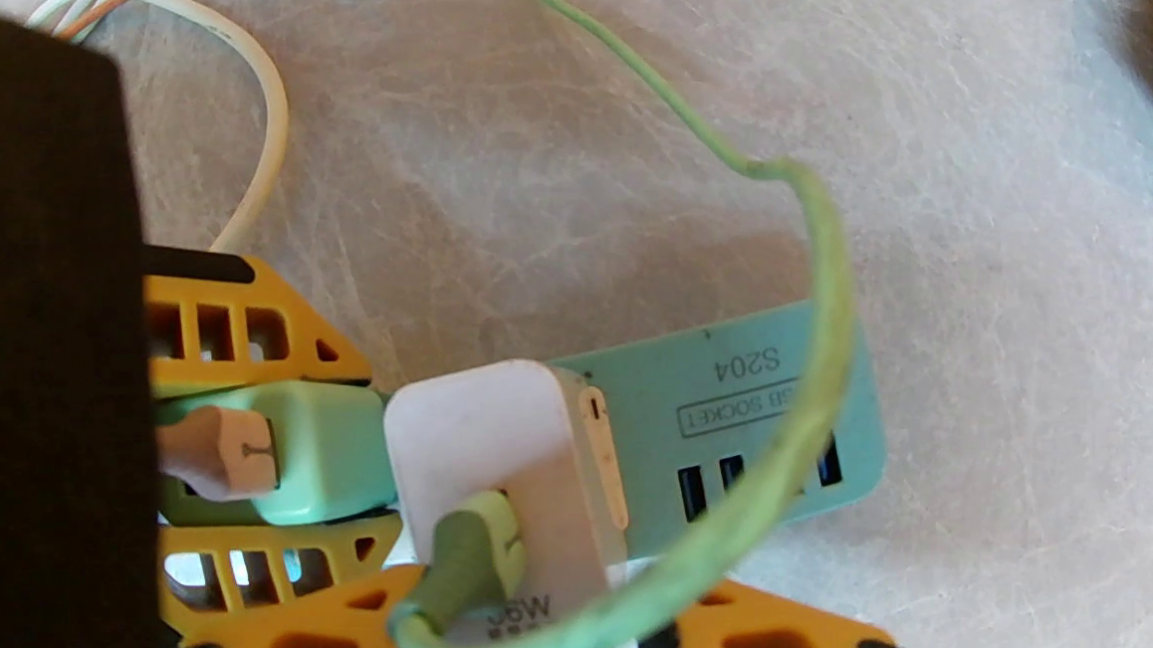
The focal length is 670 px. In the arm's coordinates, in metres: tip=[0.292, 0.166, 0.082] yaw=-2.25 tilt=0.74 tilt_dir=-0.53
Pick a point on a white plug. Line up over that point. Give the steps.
White plug: at (504, 427)
Going straight down, the gripper lands at: (538, 572)
Error right in the picture ≈ -0.004 m
Error up in the picture ≈ 0.022 m
Picture right, in the arm's axes = (cos(yaw), sin(yaw)) = (cos(-2.25), sin(-2.25)) = (-0.628, -0.778)
Picture up, in the arm's axes = (-sin(yaw), cos(yaw)) = (0.778, -0.628)
Move = error right · picture right + error up · picture up = -0.004 · (-0.628, -0.778) + 0.022 · (0.778, -0.628) = (0.020, -0.011) m
Goal = tip + move = (0.292, 0.166) + (0.020, -0.011) = (0.312, 0.155) m
Length of the move = √(0.020² + (-0.011)²) = 0.023 m
Lined up already (within 0.02 m)? 0.023 ≥ 0.02, so no
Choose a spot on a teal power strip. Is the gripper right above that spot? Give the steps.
Teal power strip: at (695, 402)
Going straight down, the gripper lands at: (538, 572)
Error right in the picture ≈ 0.028 m
Error up in the picture ≈ 0.025 m
Picture right, in the arm's axes = (cos(yaw), sin(yaw)) = (cos(-2.25), sin(-2.25)) = (-0.628, -0.778)
Picture up, in the arm's axes = (-sin(yaw), cos(yaw)) = (0.778, -0.628)
Move = error right · picture right + error up · picture up = 0.028 · (-0.628, -0.778) + 0.025 · (0.778, -0.628) = (0.002, -0.037) m
Goal = tip + move = (0.292, 0.166) + (0.002, -0.037) = (0.294, 0.129) m
Length of the move = √(0.002² + (-0.037)²) = 0.037 m
Lined up (within 0.02 m)? 0.037 ≥ 0.02, so no
